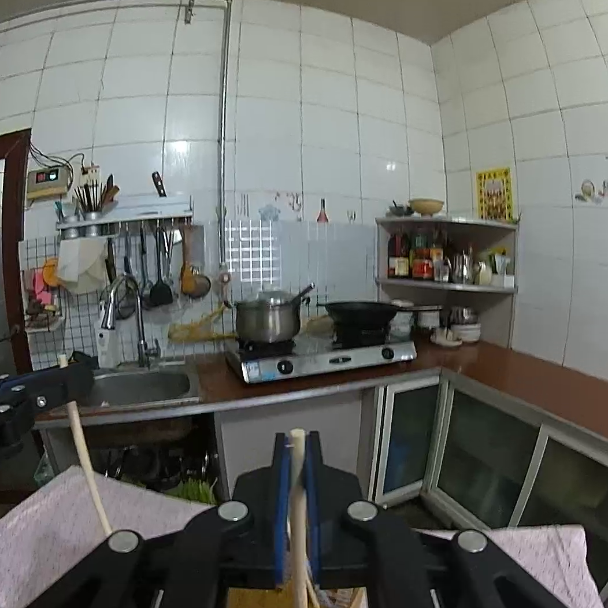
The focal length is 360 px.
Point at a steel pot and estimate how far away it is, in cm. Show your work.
Position in the image: (272, 320)
Endpoints: (271, 294), (282, 341)
Size in the image = √((282 − 271)² + (341 − 294)²) = 48 px
Physical size ≈ 17.7 cm
Depth = focal length × physical size / size in the image = 360 × 17.7 / 48 = 132.8 cm
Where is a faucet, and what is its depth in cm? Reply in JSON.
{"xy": [108, 307], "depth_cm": 111.0}
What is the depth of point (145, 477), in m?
1.304
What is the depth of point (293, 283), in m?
1.692
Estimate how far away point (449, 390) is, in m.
1.359
